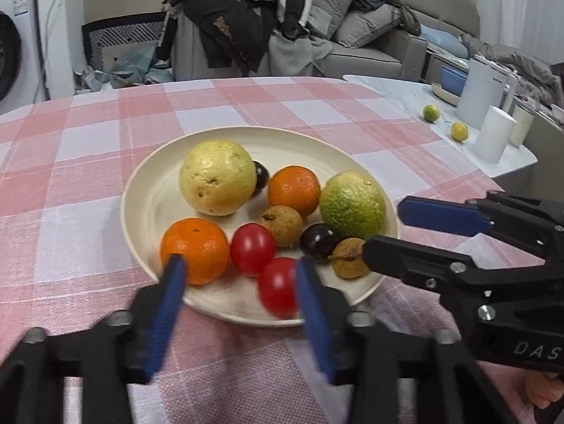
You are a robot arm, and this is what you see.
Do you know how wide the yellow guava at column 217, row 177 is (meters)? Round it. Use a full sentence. The yellow guava at column 217, row 177 has a width of 0.05 meters.
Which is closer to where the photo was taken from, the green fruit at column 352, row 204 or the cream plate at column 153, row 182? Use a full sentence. Looking at the green fruit at column 352, row 204 and the cream plate at column 153, row 182, the camera sits closer to the green fruit.
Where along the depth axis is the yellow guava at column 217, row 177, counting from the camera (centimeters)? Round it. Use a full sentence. The camera sees the yellow guava at column 217, row 177 at a depth of 18 centimeters.
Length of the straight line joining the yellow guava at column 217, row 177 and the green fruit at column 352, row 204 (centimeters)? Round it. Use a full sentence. Going straight from the yellow guava at column 217, row 177 to the green fruit at column 352, row 204 covers 9 centimeters.
